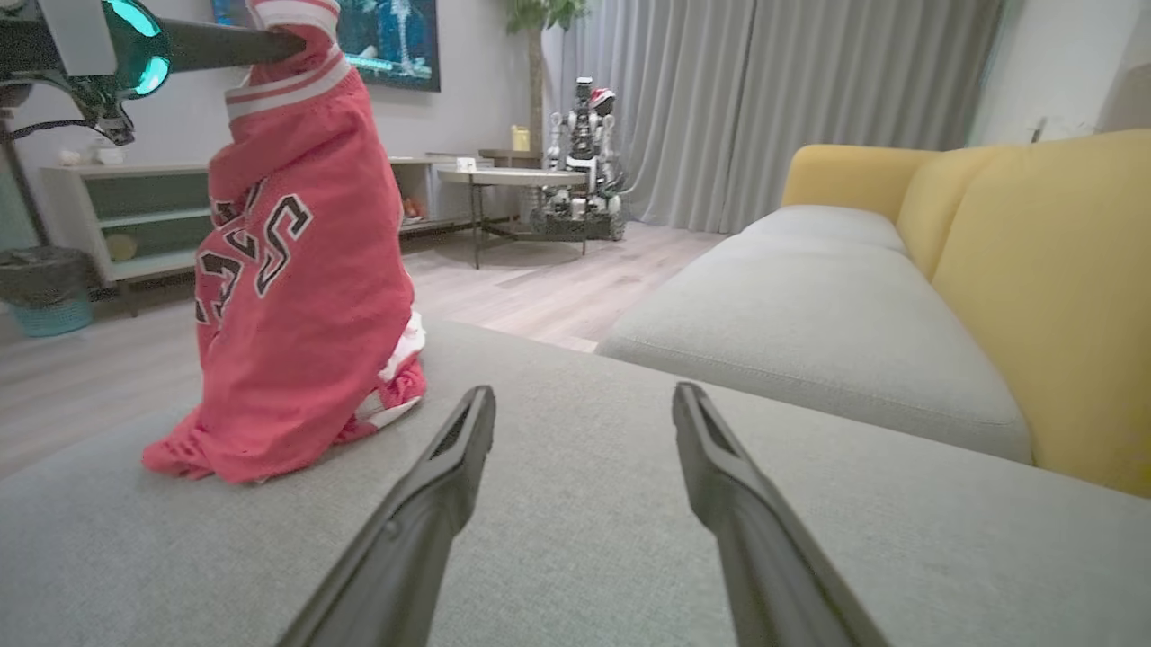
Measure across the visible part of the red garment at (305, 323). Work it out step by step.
True span ≈ 27.3 cm
Opposite edges: (271, 477), (361, 80)
Span in pixels = √((361 - 271)² + (477 - 80)²) = 407 px
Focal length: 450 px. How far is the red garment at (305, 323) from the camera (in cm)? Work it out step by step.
Depth = focal length × true span / span in pixels = 450 × 27.3 / 407 = 30.2 cm
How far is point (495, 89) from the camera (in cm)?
318.0
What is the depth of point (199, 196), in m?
1.790
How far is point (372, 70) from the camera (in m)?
2.324
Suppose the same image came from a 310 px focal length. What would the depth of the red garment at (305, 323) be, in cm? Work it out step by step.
Depth = focal length × true span / span in pixels = 310 × 27.3 / 407 = 20.8 cm
